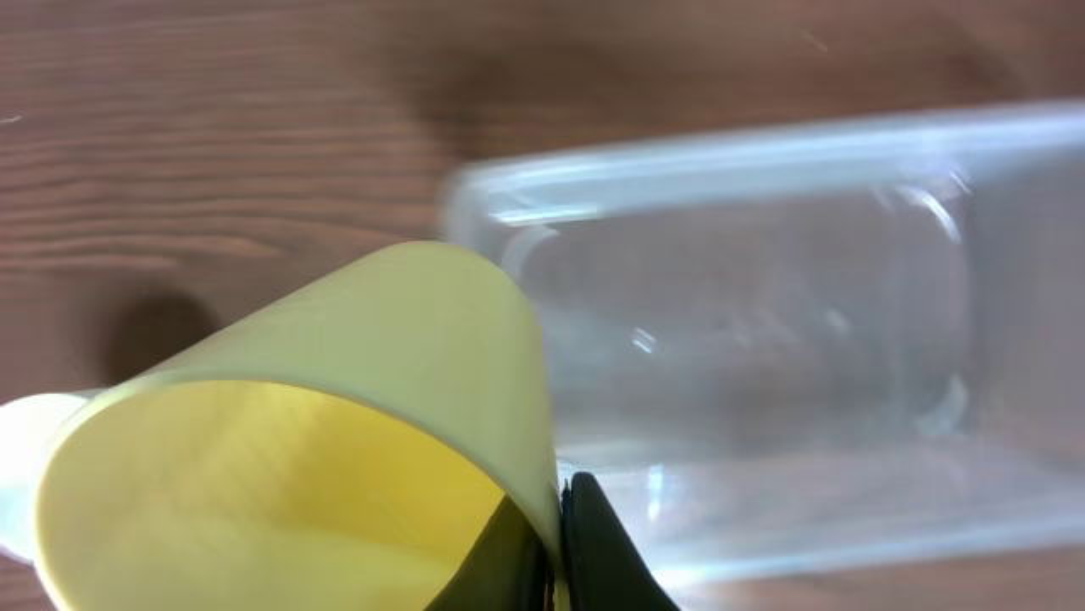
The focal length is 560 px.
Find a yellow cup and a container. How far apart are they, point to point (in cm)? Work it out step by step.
Yellow cup: pixel (283, 476), depth ≈ 11.4 cm
Container: pixel (804, 285), depth ≈ 33.4 cm
Difference in the image plane ≈ 21.6 cm
Depth difference = 33.4 − 11.4 = 22.0 cm
Straight-line distance = √(difference in the image plane² + depth difference²) = √(21.6² + 22.0²) = 30.8 cm
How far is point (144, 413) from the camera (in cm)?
8.2
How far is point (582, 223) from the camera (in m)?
0.33
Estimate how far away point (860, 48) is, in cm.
32.9
